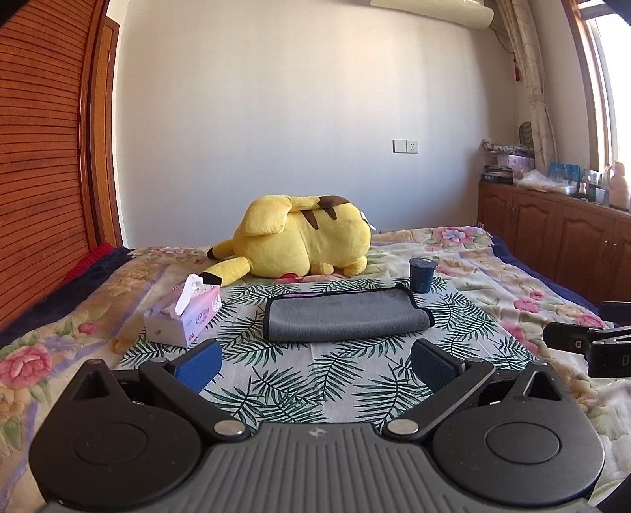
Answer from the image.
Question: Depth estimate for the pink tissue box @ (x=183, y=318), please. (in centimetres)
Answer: 43 centimetres

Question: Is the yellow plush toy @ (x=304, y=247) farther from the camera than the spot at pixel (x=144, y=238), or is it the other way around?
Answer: the spot at pixel (x=144, y=238)

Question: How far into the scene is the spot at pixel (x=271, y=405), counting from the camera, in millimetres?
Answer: 334 millimetres

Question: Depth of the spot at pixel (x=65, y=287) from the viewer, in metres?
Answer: 0.56 metres

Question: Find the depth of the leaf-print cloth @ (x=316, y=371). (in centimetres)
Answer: 40 centimetres

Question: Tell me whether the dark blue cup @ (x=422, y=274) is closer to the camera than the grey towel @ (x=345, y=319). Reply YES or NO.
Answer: NO

